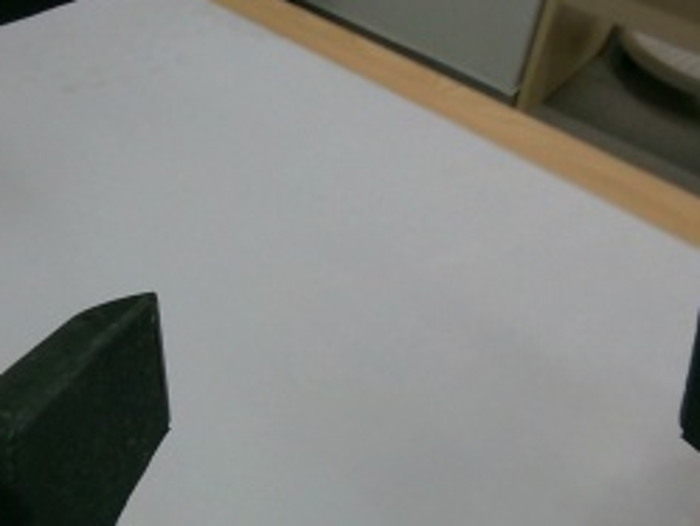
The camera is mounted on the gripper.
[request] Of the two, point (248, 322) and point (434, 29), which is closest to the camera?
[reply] Point (248, 322) sits closer.
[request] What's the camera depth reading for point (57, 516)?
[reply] About 6.7 centimeters.
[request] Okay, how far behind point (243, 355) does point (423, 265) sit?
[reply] Looks like 5.4 centimeters.
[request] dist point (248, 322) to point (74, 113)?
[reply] That's roughly 23.3 centimeters.
